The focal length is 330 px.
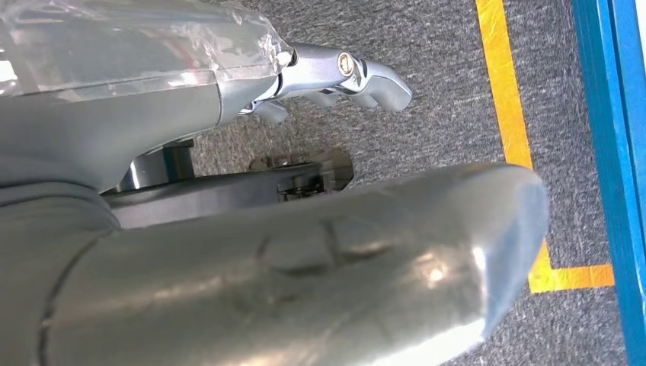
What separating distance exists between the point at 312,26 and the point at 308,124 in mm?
143

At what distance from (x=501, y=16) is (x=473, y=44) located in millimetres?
47

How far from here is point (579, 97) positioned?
1.413 ft

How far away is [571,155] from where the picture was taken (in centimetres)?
44.5

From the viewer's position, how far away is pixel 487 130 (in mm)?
460

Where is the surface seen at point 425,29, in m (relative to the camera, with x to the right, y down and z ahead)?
(0.142, -0.216, 0.454)

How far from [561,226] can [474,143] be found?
170 mm

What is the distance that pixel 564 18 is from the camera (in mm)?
418

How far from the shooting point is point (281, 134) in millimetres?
526

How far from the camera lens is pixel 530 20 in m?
0.426

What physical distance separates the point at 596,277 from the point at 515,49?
341 millimetres

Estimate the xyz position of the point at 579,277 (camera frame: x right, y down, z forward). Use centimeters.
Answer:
(36.9, 13.2, 47.0)

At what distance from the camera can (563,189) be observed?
0.454m

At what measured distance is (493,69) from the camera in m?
0.445

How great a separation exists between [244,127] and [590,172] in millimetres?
507

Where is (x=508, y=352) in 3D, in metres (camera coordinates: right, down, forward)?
(0.290, 0.261, 0.511)

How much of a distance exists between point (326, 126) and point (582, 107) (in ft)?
1.137

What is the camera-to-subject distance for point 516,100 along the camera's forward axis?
0.446 m
